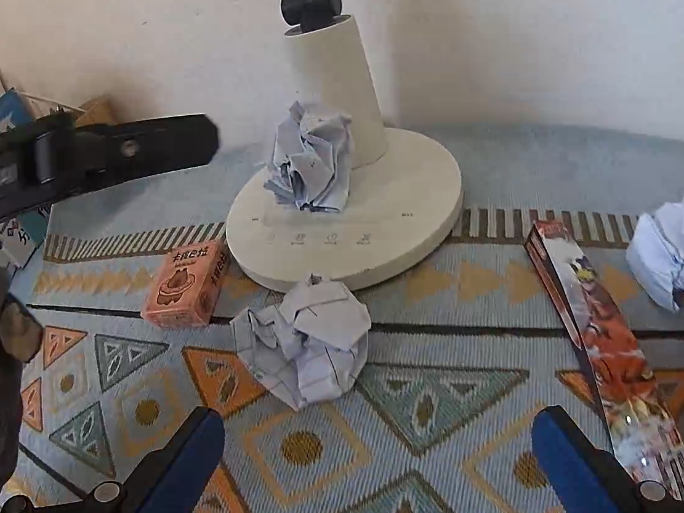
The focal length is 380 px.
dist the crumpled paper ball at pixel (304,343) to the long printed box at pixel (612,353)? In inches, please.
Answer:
5.1 inches
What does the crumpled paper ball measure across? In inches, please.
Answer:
2.3 inches
